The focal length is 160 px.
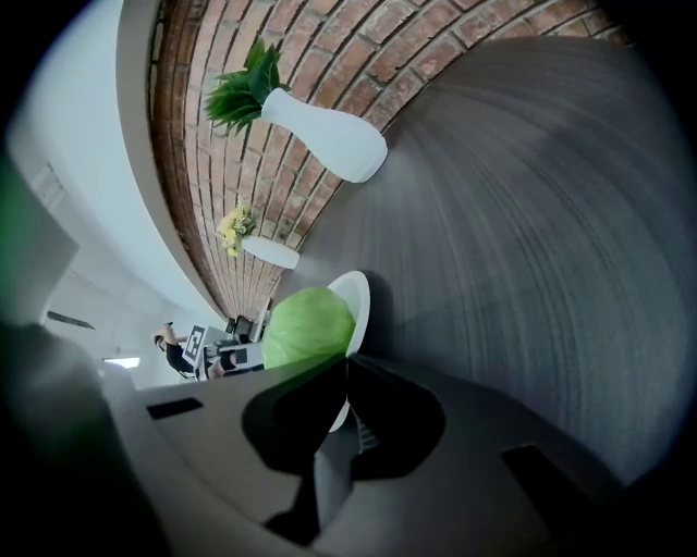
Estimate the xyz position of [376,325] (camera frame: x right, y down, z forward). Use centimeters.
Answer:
(2.3, 4.0, 12.5)

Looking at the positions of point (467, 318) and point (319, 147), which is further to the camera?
point (319, 147)

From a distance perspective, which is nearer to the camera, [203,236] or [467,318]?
[467,318]

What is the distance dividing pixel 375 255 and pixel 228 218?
0.56 meters

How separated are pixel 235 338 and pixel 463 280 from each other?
1.018 ft

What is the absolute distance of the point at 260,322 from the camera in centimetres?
149.7

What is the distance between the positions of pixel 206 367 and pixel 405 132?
46.5 centimetres

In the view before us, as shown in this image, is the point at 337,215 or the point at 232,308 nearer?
the point at 337,215

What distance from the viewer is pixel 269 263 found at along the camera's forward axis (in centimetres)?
91.7

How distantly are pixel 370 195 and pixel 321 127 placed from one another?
0.13 meters

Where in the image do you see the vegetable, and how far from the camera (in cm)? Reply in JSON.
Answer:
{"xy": [305, 326], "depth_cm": 11.0}

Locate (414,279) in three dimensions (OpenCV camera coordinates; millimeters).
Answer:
(47, 3, 109)

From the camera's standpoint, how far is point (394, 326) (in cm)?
10.9

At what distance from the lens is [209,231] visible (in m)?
0.70

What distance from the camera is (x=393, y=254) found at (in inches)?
5.44

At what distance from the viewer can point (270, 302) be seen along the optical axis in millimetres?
1498

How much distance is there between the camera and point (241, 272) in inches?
42.92

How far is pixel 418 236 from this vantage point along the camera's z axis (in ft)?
0.39
